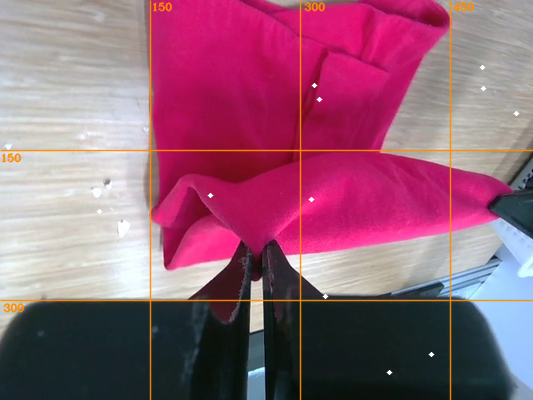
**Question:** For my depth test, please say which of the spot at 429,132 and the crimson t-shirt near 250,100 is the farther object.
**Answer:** the spot at 429,132

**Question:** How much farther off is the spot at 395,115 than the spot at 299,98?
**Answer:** 2.5 in

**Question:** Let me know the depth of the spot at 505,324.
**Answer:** 30.5 in

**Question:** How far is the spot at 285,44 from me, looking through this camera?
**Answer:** 8.8 in

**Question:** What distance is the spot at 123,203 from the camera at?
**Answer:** 10.1 in

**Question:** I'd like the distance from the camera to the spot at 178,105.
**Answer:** 8.8 in

